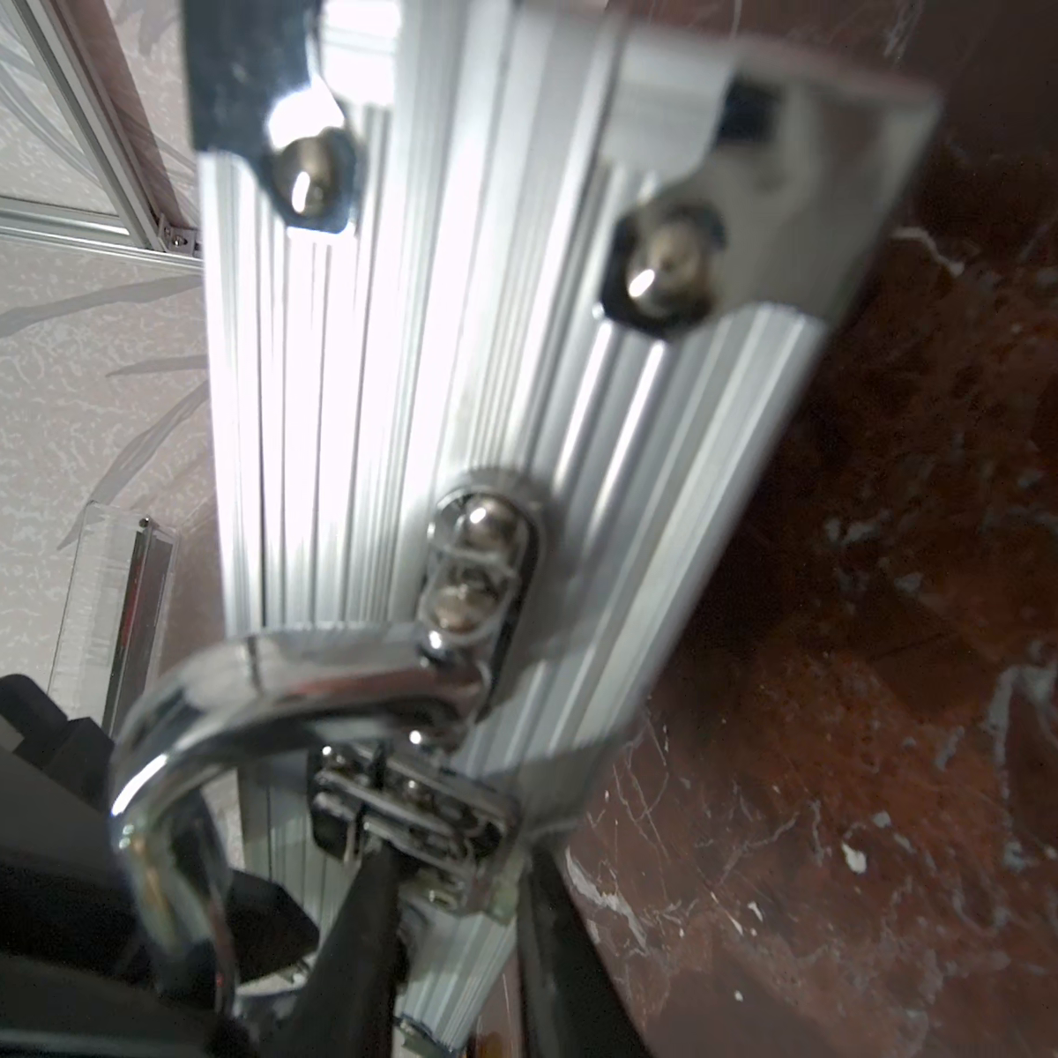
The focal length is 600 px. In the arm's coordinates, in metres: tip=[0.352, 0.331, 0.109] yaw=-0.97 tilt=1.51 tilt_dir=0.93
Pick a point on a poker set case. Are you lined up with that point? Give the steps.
Poker set case: pixel (356, 383)
Where the gripper would land if it went straight down: (455, 871)
Offset right in the image: about 0.066 m (measured in the arm's xy plane; from this camera angle, the point appears left of the landing spot)
Offset up in the image: about 0.024 m
Image right, in the arm's axes = (cos(yaw), sin(yaw)) = (cos(-0.97), sin(-0.97)) = (0.565, -0.825)
Image up, in the arm's axes = (-sin(yaw), cos(yaw)) = (0.825, 0.565)
Move = offset right * image right + offset up * image up = 0.066 * (0.565, -0.825) + 0.024 * (0.825, 0.565) = (0.057, -0.041) m
Goal = tip + move = (0.352, 0.331) + (0.057, -0.041) = (0.409, 0.290) m
Distance to move = sqrt(0.057^2 + (-0.041)^2) = 0.070 m
Lined up (within 0.02 m)? 0.070 >= 0.02, so no
